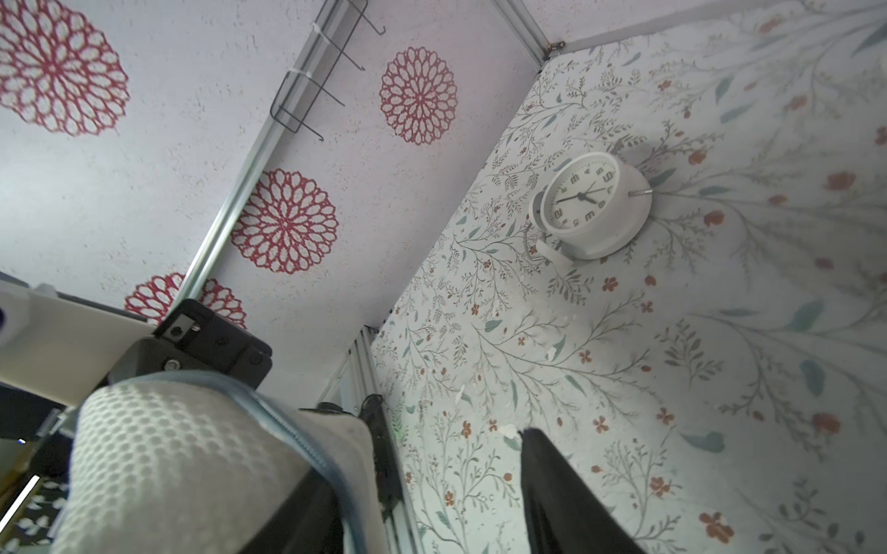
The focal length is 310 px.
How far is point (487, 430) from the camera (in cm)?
39.1
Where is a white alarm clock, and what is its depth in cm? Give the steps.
Pixel: (589, 208)
Endpoints: (558, 172), (617, 249)
Size in the image = √((617 - 558)² + (249 - 172)²) = 97 px
Physical size ≈ 11.9 cm
Distance from the camera = focal length · physical size / size in the image = 310 · 11.9 / 97 = 38.0 cm
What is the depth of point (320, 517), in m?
0.069
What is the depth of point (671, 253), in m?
0.309
